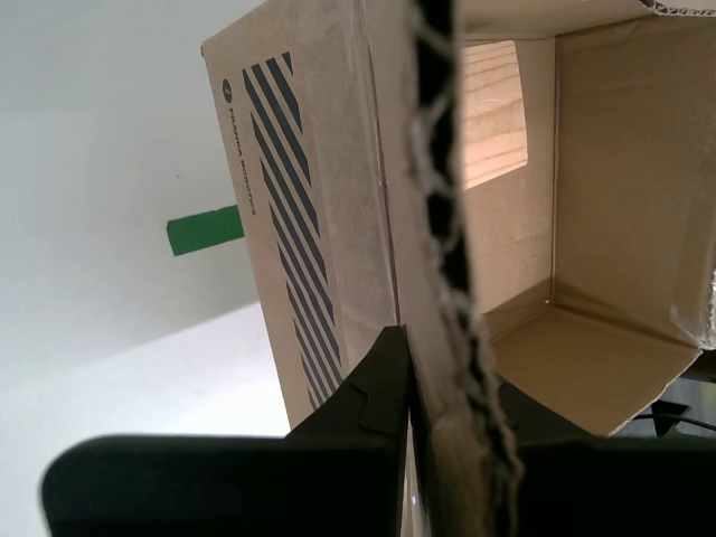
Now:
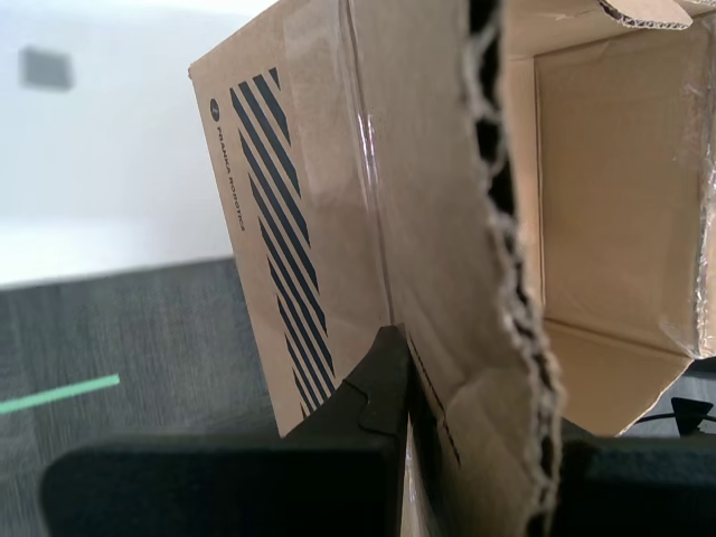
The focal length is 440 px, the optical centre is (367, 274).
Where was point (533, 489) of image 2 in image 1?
on the gripper
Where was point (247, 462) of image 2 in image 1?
on the gripper
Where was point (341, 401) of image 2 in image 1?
on the gripper
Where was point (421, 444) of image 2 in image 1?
on the gripper
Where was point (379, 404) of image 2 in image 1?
on the gripper
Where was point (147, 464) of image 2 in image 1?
on the gripper
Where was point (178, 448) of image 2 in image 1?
on the gripper
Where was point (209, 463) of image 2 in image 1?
on the gripper
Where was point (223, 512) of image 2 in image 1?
on the gripper
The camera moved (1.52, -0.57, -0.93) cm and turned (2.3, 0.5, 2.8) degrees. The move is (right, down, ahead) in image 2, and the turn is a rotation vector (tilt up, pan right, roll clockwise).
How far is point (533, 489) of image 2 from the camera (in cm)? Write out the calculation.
Same point in image 1: it moves with the camera, so can't triangulate
Depth by eye: about 4.6 cm
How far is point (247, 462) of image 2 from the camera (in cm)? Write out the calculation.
Same point in image 1: it moves with the camera, so can't triangulate
Depth by eye: about 3.3 cm
